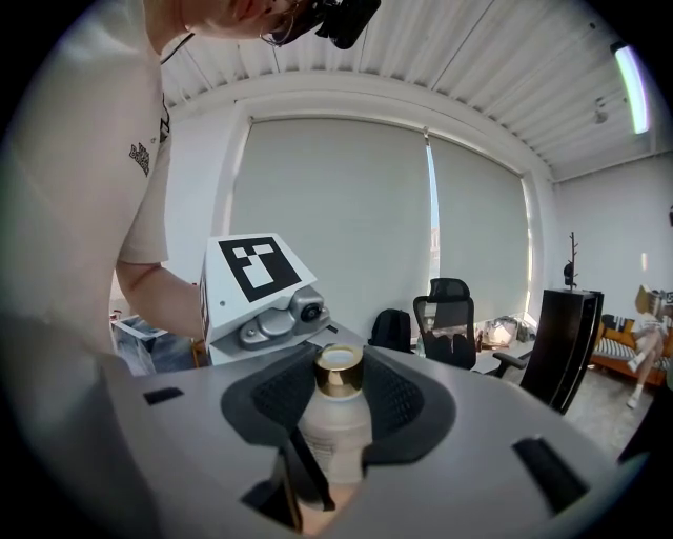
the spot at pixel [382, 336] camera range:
46.4 inches.
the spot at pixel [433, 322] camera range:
42.2 inches.
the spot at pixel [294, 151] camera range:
49.1 inches.
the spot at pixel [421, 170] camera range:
51.6 inches.
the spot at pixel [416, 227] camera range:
52.0 inches.
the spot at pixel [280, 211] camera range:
49.6 inches.
